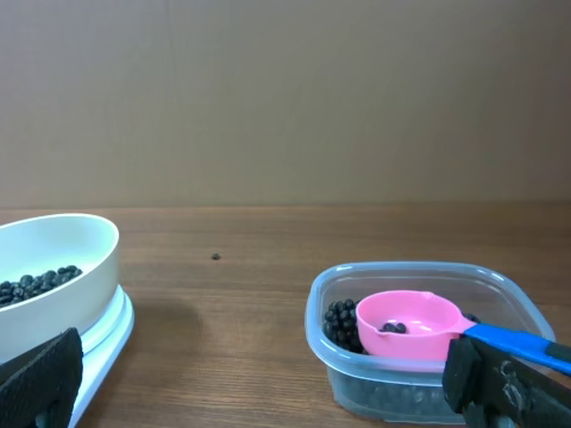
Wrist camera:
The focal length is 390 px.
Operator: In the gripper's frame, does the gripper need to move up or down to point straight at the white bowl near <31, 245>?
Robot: down
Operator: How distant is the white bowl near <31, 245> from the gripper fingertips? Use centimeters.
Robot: roughly 39.3 cm
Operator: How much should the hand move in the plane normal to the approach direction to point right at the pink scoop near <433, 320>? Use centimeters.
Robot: 12.5 cm right, 12.8 cm down
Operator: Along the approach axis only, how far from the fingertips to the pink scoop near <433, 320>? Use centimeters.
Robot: roughly 16.5 cm
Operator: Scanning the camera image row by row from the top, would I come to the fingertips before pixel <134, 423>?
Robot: yes
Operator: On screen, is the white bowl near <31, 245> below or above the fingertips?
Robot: above
